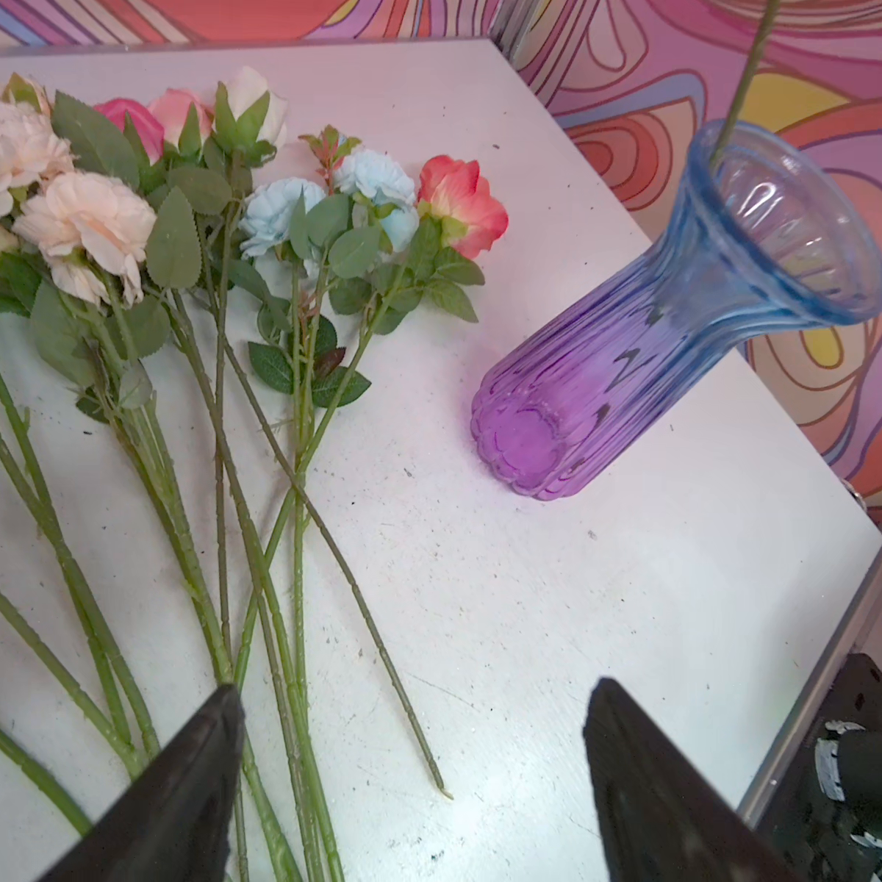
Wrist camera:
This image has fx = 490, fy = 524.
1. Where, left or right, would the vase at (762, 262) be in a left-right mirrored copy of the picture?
Left.
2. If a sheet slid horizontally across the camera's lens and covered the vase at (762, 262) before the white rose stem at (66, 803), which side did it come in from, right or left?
Right.
